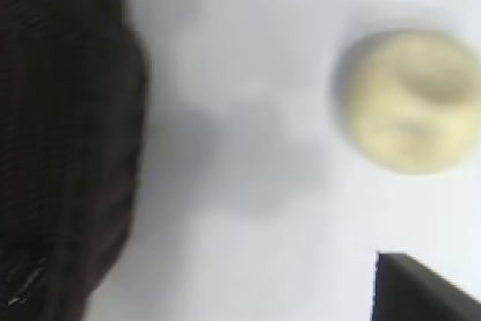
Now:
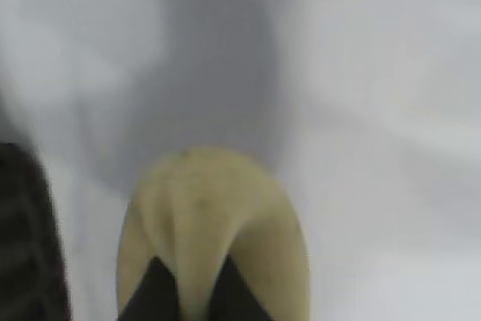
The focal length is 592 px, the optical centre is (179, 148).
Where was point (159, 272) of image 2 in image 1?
on the gripper
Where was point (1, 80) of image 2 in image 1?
out of view
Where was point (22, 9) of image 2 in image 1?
out of view
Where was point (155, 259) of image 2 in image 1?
on the gripper
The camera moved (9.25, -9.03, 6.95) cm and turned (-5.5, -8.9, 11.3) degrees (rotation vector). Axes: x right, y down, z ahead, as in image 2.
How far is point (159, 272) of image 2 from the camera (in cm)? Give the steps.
Match in image 1: it moves with the camera, so can't triangulate
Estimated depth: about 10.8 cm
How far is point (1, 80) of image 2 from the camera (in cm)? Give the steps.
Match in image 1: out of view, so can't triangulate
Estimated depth: about 25.8 cm
